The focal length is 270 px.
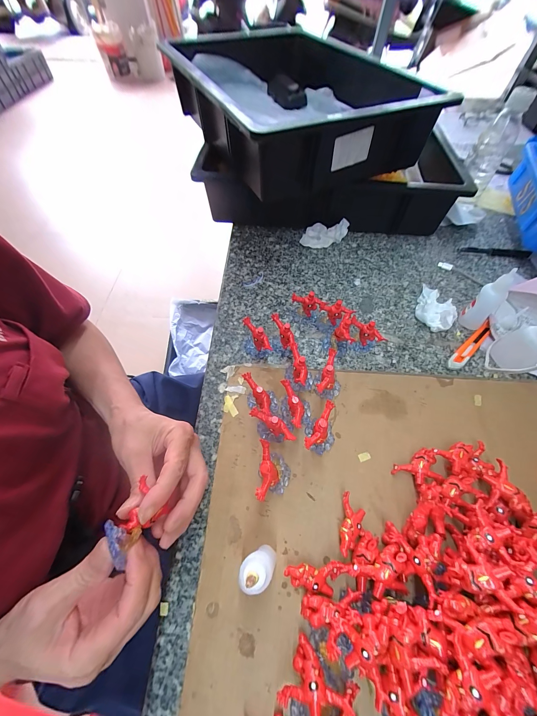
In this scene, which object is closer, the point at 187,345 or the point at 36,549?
the point at 36,549

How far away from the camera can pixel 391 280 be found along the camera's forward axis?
17.46 inches

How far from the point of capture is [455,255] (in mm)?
477

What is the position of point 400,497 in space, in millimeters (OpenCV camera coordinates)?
(132, 140, 272)

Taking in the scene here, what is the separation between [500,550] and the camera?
0.699 ft

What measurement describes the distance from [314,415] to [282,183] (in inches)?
12.22

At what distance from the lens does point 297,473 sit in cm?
28.3

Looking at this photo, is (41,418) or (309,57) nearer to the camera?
(41,418)

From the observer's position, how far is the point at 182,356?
1.024m

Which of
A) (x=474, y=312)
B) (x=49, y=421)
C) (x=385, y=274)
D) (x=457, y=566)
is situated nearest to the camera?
(x=457, y=566)

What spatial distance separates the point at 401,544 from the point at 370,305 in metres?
0.304

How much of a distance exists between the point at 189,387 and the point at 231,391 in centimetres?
20.8

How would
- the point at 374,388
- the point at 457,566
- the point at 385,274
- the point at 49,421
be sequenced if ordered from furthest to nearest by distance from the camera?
1. the point at 385,274
2. the point at 374,388
3. the point at 49,421
4. the point at 457,566

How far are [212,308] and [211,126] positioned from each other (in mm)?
751

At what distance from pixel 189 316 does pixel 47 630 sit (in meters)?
1.017

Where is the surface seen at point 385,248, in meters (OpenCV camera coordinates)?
(0.210, -0.196, 0.485)

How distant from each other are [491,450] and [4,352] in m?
0.469

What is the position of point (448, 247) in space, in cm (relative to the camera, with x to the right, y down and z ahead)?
(32.6, -19.9, 49.0)

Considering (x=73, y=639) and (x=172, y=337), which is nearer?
(x=73, y=639)

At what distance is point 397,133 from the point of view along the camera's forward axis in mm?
362

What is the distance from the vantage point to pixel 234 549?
0.818ft

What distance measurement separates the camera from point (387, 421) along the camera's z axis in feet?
1.030

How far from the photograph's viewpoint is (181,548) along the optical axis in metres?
0.253
